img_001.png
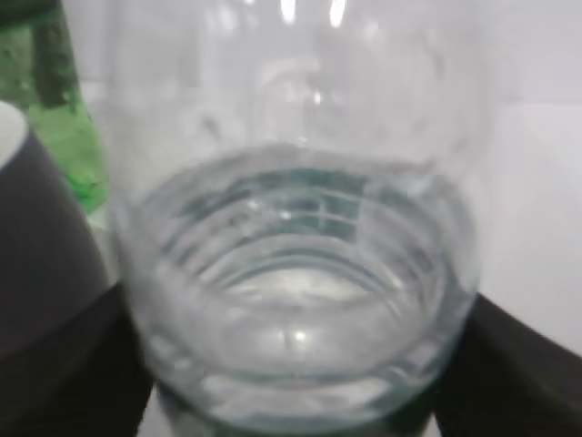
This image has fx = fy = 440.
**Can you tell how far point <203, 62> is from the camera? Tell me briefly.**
It's roughly 34.7 centimetres from the lens.

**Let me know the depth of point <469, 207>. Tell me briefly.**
Point <469, 207> sits about 21.9 centimetres away.

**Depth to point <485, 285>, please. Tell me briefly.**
That's 17.3 centimetres.

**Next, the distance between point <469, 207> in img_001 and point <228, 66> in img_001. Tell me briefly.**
I'd say 21.2 centimetres.

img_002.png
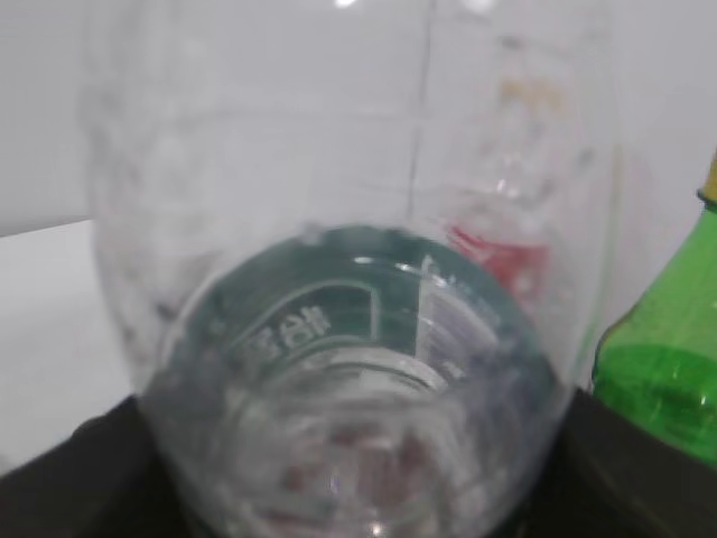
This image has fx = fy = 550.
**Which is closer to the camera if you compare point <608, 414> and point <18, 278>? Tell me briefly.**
Point <608, 414> sits closer.

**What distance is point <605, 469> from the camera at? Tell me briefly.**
Looks like 6.7 centimetres.

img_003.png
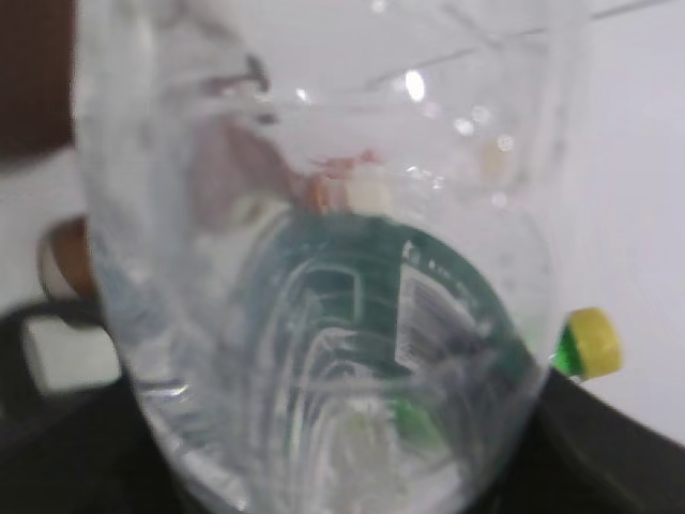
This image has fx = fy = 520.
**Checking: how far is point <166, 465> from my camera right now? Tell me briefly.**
It's roughly 8.3 centimetres from the lens.

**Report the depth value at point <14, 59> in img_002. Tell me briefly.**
I'd estimate 37.0 centimetres.

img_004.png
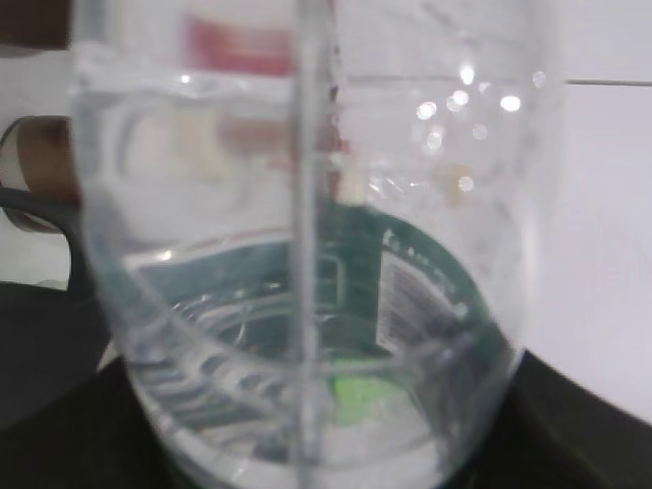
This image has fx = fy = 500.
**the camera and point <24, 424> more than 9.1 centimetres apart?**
nope

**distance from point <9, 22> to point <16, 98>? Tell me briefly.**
Roughly 5.6 centimetres.

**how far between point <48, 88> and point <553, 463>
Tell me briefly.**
They're about 32.1 centimetres apart.

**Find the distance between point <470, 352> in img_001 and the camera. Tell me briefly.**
The camera is 8.6 centimetres from point <470, 352> in img_001.

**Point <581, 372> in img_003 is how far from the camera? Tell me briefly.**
Approximately 28.5 centimetres.

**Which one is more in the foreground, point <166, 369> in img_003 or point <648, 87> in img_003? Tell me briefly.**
It's point <166, 369> in img_003.

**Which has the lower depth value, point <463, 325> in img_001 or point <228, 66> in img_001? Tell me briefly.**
Point <463, 325> in img_001 is closest.

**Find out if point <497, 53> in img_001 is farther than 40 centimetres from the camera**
nope

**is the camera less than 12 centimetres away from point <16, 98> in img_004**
nope

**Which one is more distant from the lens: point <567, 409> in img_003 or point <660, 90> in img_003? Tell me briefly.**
Point <660, 90> in img_003 sits farther back.

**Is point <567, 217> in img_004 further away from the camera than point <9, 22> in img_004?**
yep

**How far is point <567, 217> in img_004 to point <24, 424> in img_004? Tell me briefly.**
Around 49.2 centimetres, point to point.

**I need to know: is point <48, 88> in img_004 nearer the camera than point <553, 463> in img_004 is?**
nope

